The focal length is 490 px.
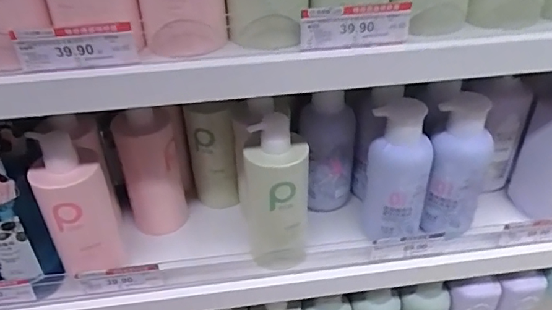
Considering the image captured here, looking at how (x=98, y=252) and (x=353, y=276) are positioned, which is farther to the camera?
(x=353, y=276)

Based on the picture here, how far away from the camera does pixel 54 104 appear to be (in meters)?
0.43

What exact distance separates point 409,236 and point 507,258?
0.15 m

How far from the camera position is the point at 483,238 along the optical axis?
68.4 centimetres

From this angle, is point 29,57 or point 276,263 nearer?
point 29,57

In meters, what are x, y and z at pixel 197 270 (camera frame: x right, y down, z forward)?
(-0.105, 0.154, 0.654)

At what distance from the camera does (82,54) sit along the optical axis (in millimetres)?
429

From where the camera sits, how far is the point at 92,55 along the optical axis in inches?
16.93

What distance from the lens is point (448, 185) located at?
0.63 m

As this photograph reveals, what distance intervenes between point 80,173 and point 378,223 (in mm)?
379

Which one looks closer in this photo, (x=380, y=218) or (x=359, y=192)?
(x=380, y=218)

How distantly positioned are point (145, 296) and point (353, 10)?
43.4cm

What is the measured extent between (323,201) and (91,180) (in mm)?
326

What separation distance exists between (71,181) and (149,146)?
4.53 inches

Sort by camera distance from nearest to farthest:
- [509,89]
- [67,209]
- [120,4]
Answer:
[120,4] < [67,209] < [509,89]

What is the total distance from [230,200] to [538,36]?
1.527 ft

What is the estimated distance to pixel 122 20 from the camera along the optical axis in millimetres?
413

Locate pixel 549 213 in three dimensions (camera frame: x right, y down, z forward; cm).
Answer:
(39.3, 8.4, 70.8)

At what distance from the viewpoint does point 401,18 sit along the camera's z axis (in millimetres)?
460

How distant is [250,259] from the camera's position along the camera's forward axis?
0.64 m

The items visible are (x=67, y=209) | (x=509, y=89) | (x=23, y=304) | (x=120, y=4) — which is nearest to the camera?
(x=120, y=4)

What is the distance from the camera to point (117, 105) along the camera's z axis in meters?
0.44

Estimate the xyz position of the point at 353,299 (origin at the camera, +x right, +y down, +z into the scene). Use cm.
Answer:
(12.3, 22.9, 78.1)
